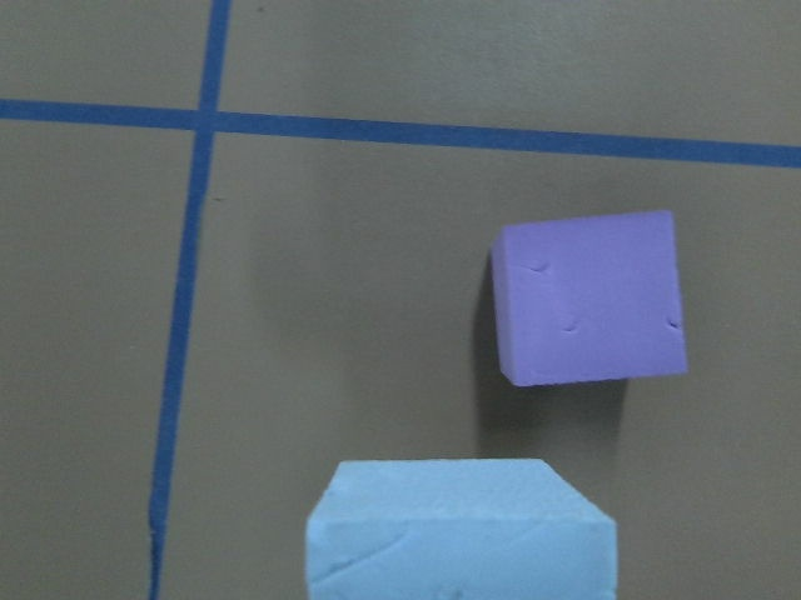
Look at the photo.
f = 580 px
Give your best guess for how wide the purple block located at (588, 299) is.
I'd say 0.066 meters.
So how far away from us is the blue block located at (462, 531) in this picture?
It's 0.112 meters away.
Estimate the distance between the camera and the purple block located at (588, 299).
About 0.209 meters.
Please give distance of the purple block located at (588, 299) from the blue block located at (462, 531).
About 0.120 meters apart.
